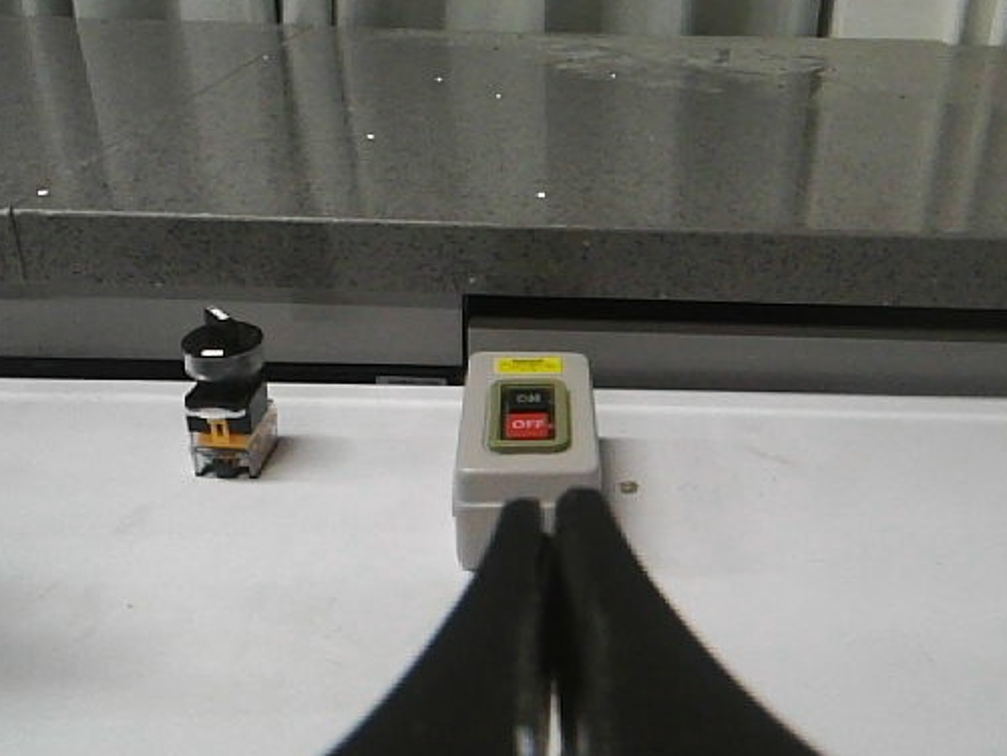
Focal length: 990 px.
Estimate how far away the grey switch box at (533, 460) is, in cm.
39.0
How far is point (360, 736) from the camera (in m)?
0.07
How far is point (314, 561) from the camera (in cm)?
40.2
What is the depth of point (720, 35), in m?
1.13
